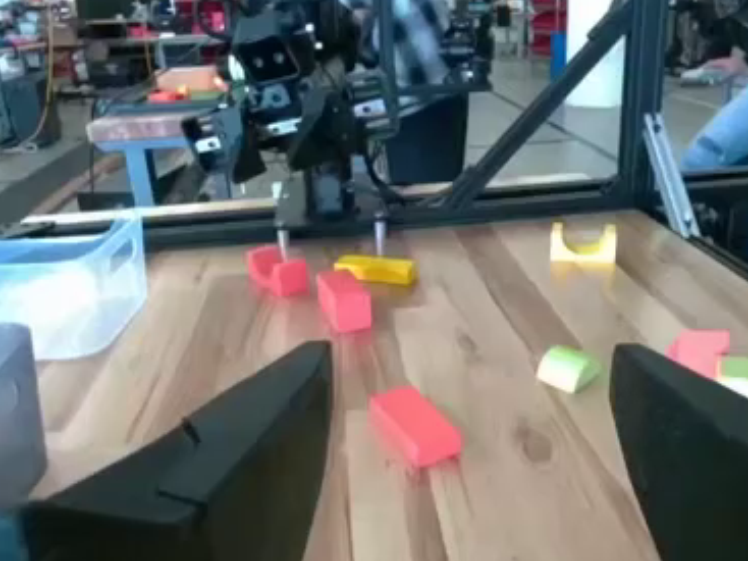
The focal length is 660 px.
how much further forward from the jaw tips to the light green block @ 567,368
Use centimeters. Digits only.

28.7

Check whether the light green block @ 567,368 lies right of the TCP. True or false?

true

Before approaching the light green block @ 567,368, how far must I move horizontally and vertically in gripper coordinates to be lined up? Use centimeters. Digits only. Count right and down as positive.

8.2, 15.8

